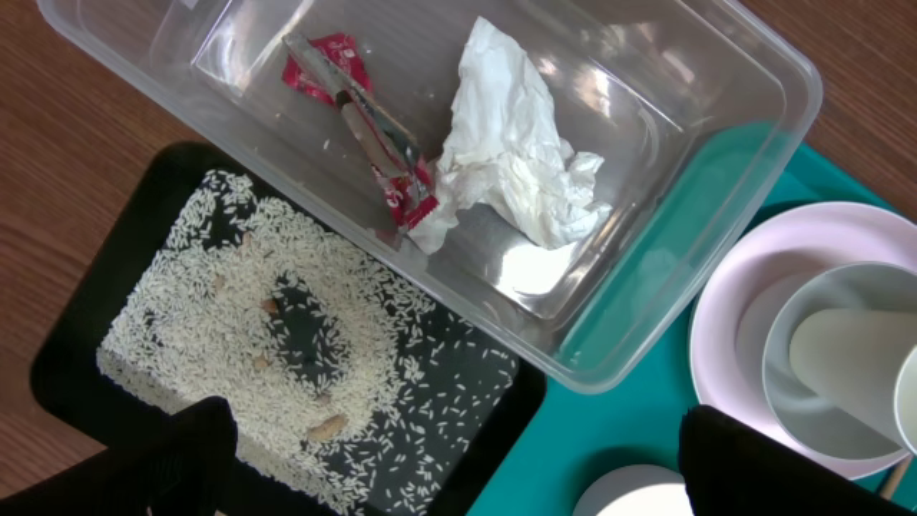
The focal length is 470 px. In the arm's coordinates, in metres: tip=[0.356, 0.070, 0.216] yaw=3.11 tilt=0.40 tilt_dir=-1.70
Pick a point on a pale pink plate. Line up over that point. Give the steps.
Pale pink plate: at (826, 235)
Where the gripper would land: (448, 317)
Offset right in the image ≈ 0.255 m
Offset up in the image ≈ 0.039 m
Image right, in the arm's axes = (cos(yaw), sin(yaw)) = (cos(3.11), sin(3.11)) = (-1.000, 0.032)
Image up, in the arm's axes = (-sin(yaw), cos(yaw)) = (-0.032, -1.000)
Move = offset right · image right + offset up · image up = 0.255 · (-1.000, 0.032) + 0.039 · (-0.032, -1.000) = (-0.256, -0.031) m
Goal = tip + move = (0.356, 0.070) + (-0.256, -0.031) = (0.100, 0.039) m
Length of the move = √((-0.256)² + (-0.031)²) = 0.258 m
Lined up before moving (within 0.02 m)? 0.258 ≥ 0.02, so no
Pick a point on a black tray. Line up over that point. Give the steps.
Black tray: at (78, 394)
Where the gripper would land: (448, 317)
Offset right in the image ≈ -0.250 m
Offset up in the image ≈ -0.073 m
Image right, in the arm's axes = (cos(yaw), sin(yaw)) = (cos(3.11), sin(3.11)) = (-1.000, 0.032)
Image up, in the arm's axes = (-sin(yaw), cos(yaw)) = (-0.032, -1.000)
Move = offset right · image right + offset up · image up = -0.250 · (-1.000, 0.032) + (-0.073) · (-0.032, -1.000) = (0.252, 0.065) m
Goal = tip + move = (0.356, 0.070) + (0.252, 0.065) = (0.608, 0.135) m
Length of the move = √(0.252² + 0.065²) = 0.260 m
Lined up before moving (within 0.02 m)? 0.260 ≥ 0.02, so no
